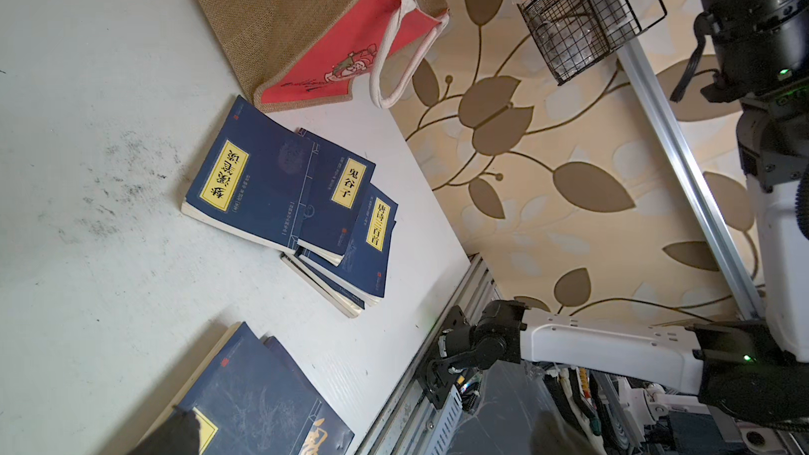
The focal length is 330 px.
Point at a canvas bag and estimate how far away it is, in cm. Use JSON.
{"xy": [308, 10], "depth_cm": 38.9}
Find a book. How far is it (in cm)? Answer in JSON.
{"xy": [248, 191], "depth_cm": 39.8}
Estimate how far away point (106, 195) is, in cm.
31.4
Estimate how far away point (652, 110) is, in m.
0.55
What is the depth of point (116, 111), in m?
0.34
